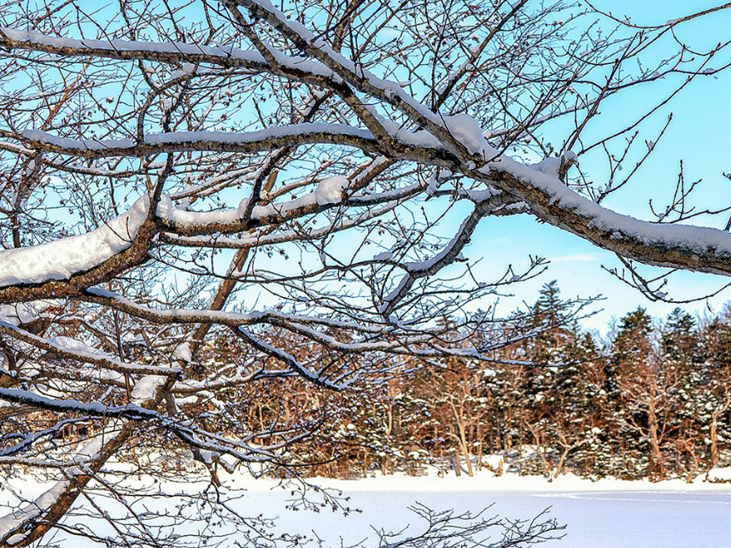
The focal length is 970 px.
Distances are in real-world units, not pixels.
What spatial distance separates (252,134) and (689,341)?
1587 inches

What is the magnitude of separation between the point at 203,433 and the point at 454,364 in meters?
1.53

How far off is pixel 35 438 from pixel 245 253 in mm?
2017

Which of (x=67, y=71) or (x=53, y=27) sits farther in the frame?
(x=67, y=71)

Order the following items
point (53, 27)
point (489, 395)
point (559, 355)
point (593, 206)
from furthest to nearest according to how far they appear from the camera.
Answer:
point (489, 395)
point (559, 355)
point (53, 27)
point (593, 206)

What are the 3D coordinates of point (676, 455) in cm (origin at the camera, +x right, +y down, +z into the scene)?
(1422, 837, 4279)

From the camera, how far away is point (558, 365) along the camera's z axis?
6.25 meters

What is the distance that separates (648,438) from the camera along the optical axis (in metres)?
42.5

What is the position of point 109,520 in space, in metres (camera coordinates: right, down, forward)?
(-1.27, 1.27, 5.36)

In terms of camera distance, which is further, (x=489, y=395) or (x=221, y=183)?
(x=489, y=395)

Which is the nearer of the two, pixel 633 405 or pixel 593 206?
pixel 593 206

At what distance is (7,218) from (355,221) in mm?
2596

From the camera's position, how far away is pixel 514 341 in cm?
566

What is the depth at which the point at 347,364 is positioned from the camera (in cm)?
705

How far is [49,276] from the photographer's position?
3672 millimetres

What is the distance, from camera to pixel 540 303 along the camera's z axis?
6576 millimetres

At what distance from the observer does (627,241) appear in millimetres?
2688

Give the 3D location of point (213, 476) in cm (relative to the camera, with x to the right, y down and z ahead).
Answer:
(-87, 122, 615)

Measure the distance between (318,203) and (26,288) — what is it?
1036 mm

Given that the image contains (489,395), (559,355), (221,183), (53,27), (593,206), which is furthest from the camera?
(489,395)

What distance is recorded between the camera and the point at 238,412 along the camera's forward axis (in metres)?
8.17

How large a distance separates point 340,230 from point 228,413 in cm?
278

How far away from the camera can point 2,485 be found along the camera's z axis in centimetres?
708
